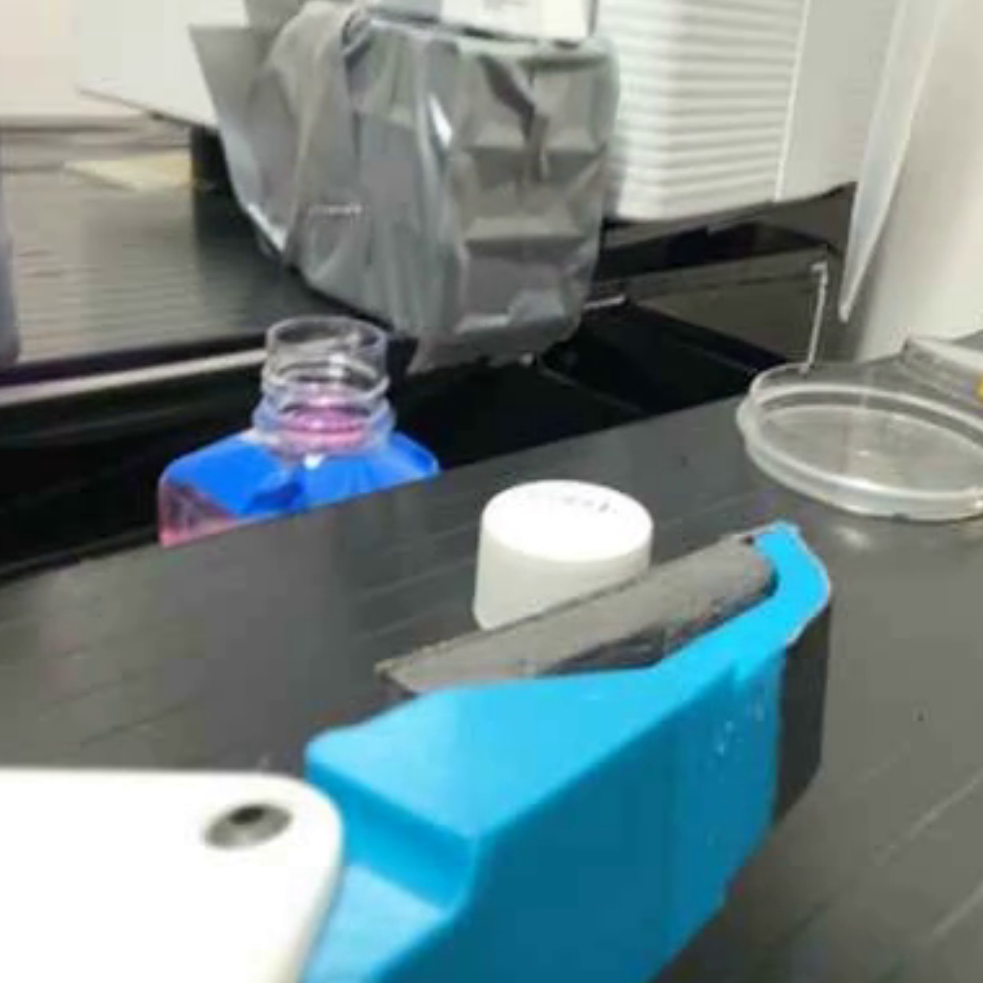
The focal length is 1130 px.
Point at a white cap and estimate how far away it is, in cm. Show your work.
Position in the image: (561, 551)
Endpoints: (474, 567), (647, 511)
Apparent span = sqrt((647 - 474)^2 + (567 - 511)^2) = 182 px
Actual span ≈ 4.1 cm
Depth = focal length * actual span / apparent span = 1130 * 4.1 / 182 = 25.5 cm
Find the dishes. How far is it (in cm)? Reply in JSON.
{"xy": [883, 434], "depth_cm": 39.1}
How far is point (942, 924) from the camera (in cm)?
19.0
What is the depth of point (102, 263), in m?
0.49
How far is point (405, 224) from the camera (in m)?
0.43
